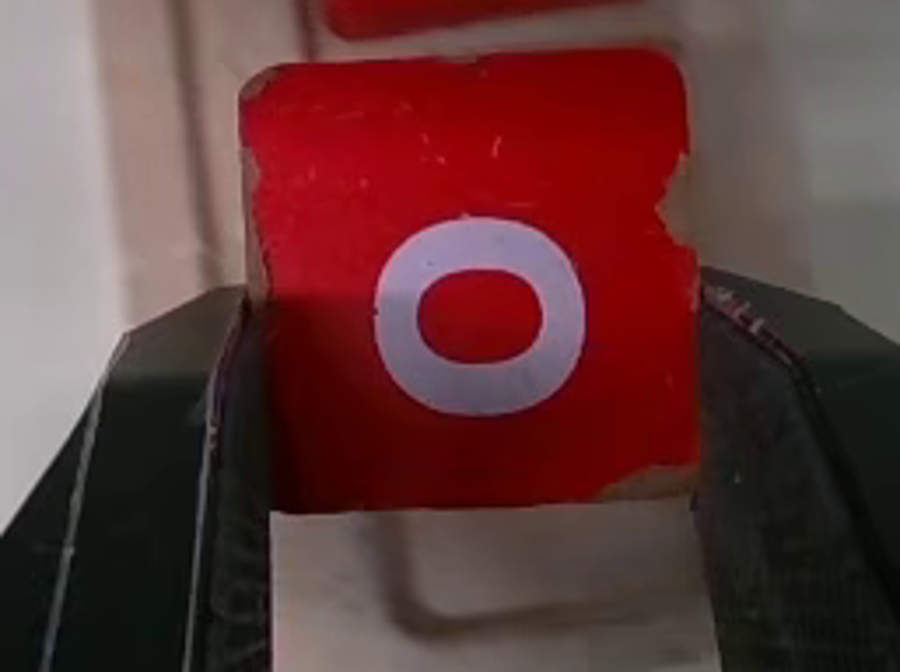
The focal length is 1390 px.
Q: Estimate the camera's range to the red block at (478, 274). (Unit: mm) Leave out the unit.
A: 96
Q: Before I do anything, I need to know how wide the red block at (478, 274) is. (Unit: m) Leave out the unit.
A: 0.030
